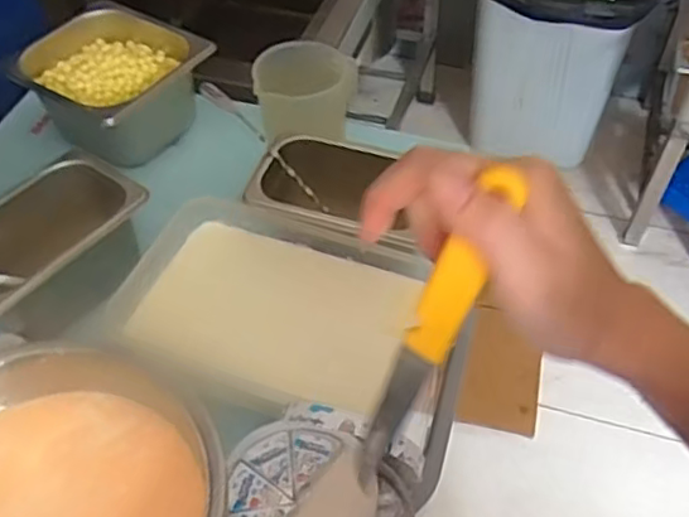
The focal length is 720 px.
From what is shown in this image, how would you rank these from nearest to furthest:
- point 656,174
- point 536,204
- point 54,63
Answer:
point 536,204, point 54,63, point 656,174

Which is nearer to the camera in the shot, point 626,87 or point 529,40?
point 529,40

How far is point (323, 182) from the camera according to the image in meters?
0.684

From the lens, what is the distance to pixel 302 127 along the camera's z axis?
71.7cm

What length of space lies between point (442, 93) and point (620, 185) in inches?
25.89

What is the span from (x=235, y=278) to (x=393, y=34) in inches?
59.99

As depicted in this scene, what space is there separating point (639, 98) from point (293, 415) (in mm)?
1862

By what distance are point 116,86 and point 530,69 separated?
1158 mm

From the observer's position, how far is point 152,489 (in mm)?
535

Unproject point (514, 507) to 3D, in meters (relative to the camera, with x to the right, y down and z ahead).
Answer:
(0.314, 0.461, 1.324)

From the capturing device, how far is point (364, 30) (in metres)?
1.580

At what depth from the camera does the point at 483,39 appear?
165.9 centimetres

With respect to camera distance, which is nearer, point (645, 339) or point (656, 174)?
point (645, 339)

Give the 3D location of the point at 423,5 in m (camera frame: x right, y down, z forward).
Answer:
(0.219, -0.701, 1.998)

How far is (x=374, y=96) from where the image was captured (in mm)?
2089

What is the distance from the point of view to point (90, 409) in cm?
55.5

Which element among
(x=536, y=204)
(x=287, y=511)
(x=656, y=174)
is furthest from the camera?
(x=656, y=174)

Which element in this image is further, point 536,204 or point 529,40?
point 529,40

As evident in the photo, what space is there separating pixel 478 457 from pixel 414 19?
49.07 inches

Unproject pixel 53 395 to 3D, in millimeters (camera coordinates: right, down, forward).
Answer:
(-216, 102, 545)

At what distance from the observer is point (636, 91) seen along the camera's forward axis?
79.94 inches

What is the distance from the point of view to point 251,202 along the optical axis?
0.638 m

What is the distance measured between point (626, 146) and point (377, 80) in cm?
69.5
